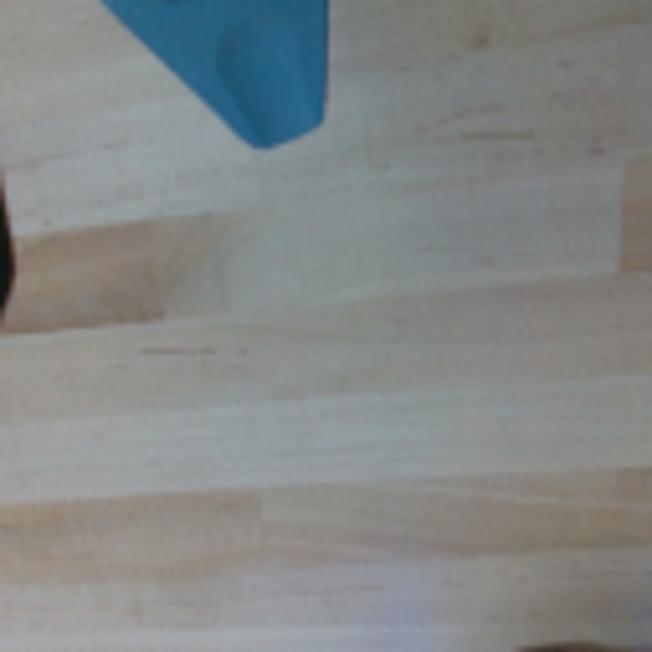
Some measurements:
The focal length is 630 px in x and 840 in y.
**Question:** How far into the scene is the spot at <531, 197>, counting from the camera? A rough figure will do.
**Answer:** 240 mm, roughly.

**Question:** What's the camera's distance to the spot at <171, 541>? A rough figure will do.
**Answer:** Roughly 322 mm from the viewpoint.

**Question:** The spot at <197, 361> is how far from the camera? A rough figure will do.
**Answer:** Depth: 281 mm.

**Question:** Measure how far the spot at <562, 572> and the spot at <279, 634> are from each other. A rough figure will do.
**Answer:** ~145 mm

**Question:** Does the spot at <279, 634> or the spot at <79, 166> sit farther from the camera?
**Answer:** The spot at <279, 634> lies farther out.

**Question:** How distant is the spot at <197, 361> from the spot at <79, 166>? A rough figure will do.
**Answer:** The distance is about 77 mm.

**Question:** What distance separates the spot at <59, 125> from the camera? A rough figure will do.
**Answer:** Depth: 249 mm.

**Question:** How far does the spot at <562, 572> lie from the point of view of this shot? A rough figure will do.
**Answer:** 302 mm.

